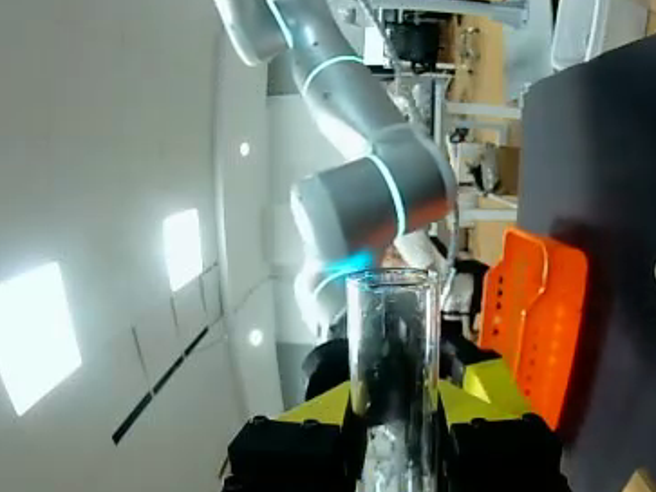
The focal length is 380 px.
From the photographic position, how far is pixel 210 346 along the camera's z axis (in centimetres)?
368.4

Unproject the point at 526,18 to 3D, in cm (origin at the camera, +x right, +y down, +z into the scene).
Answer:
(115.0, -139.8, 180.4)

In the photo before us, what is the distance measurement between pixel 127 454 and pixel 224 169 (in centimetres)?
285.6

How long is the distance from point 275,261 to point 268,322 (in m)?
0.926

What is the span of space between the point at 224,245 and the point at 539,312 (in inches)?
148.43

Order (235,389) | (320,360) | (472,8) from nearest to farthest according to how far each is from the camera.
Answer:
(320,360), (472,8), (235,389)

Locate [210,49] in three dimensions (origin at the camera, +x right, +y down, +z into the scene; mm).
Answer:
(-1270, -1968, 3439)

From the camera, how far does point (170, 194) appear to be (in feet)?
9.792

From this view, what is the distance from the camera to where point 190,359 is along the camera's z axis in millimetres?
3238

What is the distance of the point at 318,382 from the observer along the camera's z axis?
0.843 ft

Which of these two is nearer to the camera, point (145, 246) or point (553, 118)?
point (553, 118)

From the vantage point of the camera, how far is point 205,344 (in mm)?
3566

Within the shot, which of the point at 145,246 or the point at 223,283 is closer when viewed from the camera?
the point at 145,246

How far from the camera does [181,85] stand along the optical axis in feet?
9.790

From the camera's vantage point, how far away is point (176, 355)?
116.95 inches

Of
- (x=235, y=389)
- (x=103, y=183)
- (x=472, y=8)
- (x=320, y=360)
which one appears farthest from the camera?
(x=235, y=389)

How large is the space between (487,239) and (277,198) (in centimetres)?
315.2

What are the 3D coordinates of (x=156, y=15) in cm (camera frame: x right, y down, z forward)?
(-139.5, -172.3, 234.9)

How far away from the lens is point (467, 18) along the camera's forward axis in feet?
11.592

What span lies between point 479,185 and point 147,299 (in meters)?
2.513

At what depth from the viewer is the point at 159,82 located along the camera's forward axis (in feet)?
8.605

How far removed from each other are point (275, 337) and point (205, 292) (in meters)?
2.509

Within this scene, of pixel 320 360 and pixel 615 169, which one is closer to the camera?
pixel 320 360
